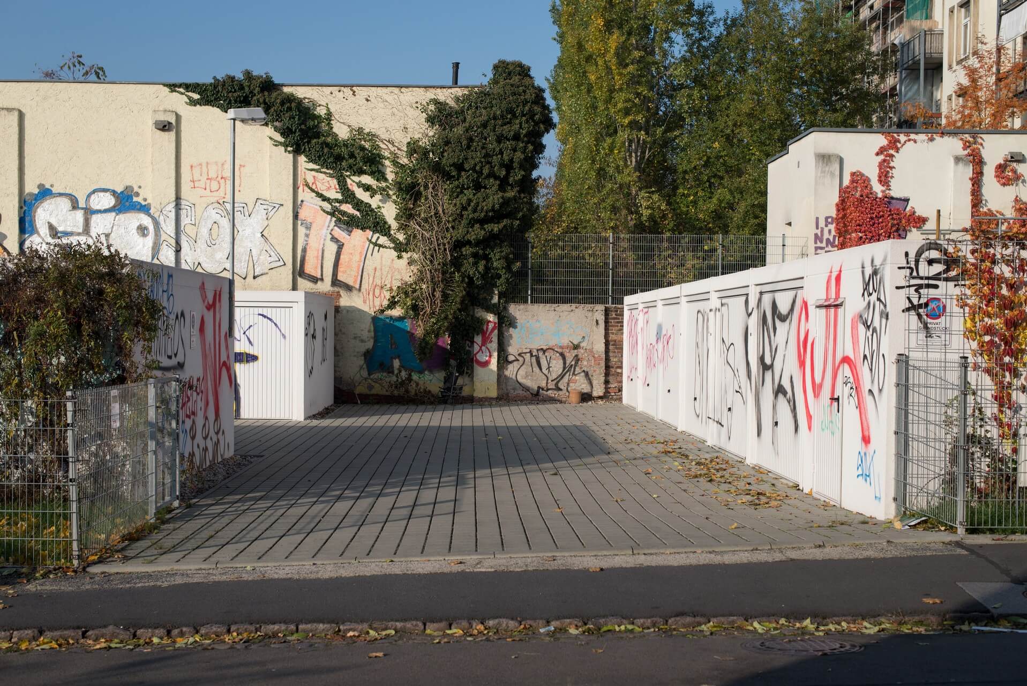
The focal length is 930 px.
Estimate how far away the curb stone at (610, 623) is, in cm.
592.6
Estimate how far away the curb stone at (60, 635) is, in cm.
580.1
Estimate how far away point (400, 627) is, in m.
5.891
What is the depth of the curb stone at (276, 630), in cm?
585.2
